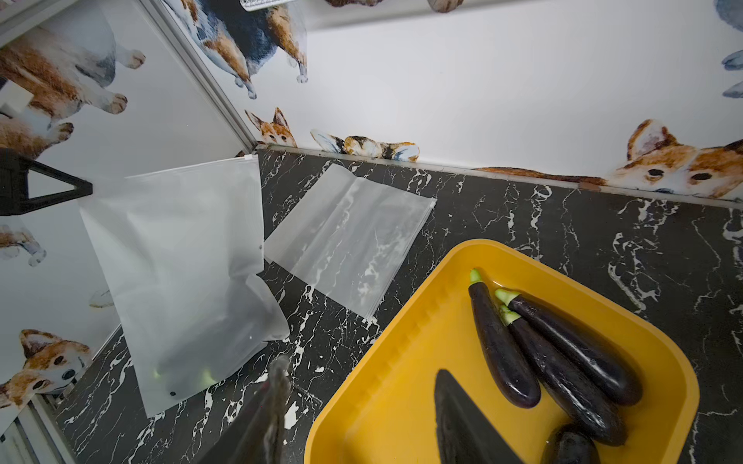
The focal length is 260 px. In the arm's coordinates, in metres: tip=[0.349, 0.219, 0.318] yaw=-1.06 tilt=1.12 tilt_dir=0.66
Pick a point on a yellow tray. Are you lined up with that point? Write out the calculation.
Yellow tray: at (375, 424)
Going straight down, the gripper lands at: (429, 424)
Offset right in the image: about -0.069 m
Offset up in the image: about 0.000 m
Image right, in the arm's axes = (cos(yaw), sin(yaw)) = (cos(-1.06), sin(-1.06)) = (0.489, -0.872)
Image up, in the arm's axes = (-sin(yaw), cos(yaw)) = (0.872, 0.489)
Move = offset right * image right + offset up * image up = -0.069 * (0.489, -0.872) + 0.000 * (0.872, 0.489) = (-0.034, 0.060) m
Target = tip + move = (0.349, 0.219) + (-0.034, 0.060) = (0.315, 0.279) m
Length of the move = sqrt((-0.034)^2 + 0.060^2) = 0.069 m
Lined up (within 0.02 m)? 0.069 >= 0.02, so no
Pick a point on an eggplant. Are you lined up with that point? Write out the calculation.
Eggplant: at (586, 350)
Going straight down, the gripper lands at: (429, 424)
Offset right in the image: about 0.183 m
Offset up in the image: about 0.060 m
Image right, in the arm's axes = (cos(yaw), sin(yaw)) = (cos(-1.06), sin(-1.06)) = (0.489, -0.872)
Image up, in the arm's axes = (-sin(yaw), cos(yaw)) = (0.872, 0.489)
Move = offset right * image right + offset up * image up = 0.183 * (0.489, -0.872) + 0.060 * (0.872, 0.489) = (0.142, -0.130) m
Target = tip + move = (0.349, 0.219) + (0.142, -0.130) = (0.491, 0.089) m
Length of the move = sqrt(0.142^2 + (-0.130)^2) = 0.193 m
Lined up (within 0.02 m)? 0.193 >= 0.02, so no
